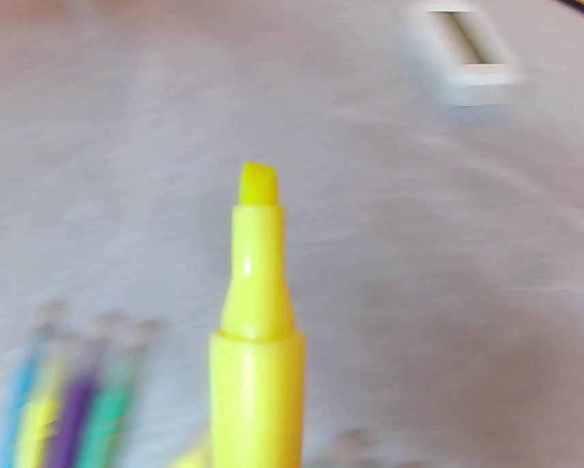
Q1. How far back from the lens is the surface at (378, 9) (millimeters)? Leave out the unit.
A1. 327

Q2. Looking at this photo, what's the depth of the surface at (355, 135) (millimeters)? Leave out the unit.
A2. 274

Q3. Does the surface at (345, 362) or the surface at (267, 205) sit farther from the camera?
A3. surface at (345, 362)

Q4. The surface at (290, 147) is how far from the camera (millimeters)? Leave out the unit.
A4. 275

